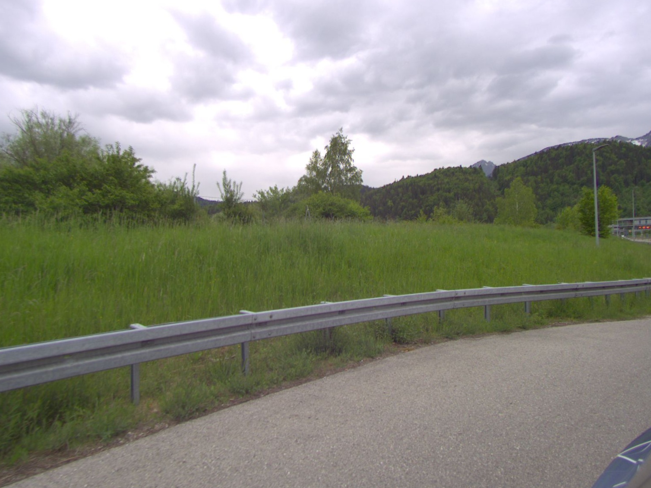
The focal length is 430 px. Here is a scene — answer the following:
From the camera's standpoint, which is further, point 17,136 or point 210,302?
point 17,136

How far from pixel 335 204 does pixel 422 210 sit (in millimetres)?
20575

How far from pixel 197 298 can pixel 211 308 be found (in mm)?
292

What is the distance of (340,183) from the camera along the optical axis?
149 feet

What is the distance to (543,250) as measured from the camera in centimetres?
1921

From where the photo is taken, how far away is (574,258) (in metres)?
17.6

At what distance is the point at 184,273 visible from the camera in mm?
7854

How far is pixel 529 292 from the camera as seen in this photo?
8.65 metres

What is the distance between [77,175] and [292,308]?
856 cm

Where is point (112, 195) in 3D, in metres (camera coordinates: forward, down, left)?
(12.20, -1.39, 6.30)

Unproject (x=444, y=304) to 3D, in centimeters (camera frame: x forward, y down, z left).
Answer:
(707, 94, -188)

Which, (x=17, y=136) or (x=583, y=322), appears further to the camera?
(x=17, y=136)

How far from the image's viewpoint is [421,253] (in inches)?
496

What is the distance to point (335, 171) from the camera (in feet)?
145

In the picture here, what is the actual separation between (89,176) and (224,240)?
6049 millimetres

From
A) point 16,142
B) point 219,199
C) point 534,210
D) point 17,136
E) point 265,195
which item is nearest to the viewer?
point 16,142

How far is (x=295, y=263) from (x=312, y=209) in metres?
14.8

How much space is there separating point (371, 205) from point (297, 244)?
718 inches

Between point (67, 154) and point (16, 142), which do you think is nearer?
point (16, 142)

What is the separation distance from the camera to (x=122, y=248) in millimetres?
7329

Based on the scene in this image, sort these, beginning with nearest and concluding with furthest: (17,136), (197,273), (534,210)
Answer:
(197,273)
(17,136)
(534,210)

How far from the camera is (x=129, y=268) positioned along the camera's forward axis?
716 centimetres

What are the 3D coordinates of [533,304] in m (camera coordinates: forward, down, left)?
(9.36, 1.22, -4.30)
